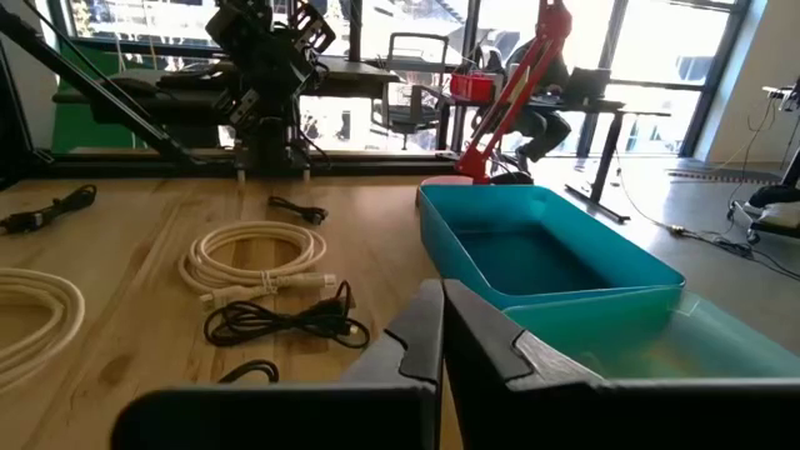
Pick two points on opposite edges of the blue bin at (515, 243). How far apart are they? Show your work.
Actual size ≈ 22.2 cm
Edge pixels: (426, 247), (639, 247)
Size in the image = 639 - 426 = 213 px
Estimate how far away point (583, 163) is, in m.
4.381
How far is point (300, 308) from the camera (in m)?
0.379
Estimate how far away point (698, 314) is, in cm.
32.7
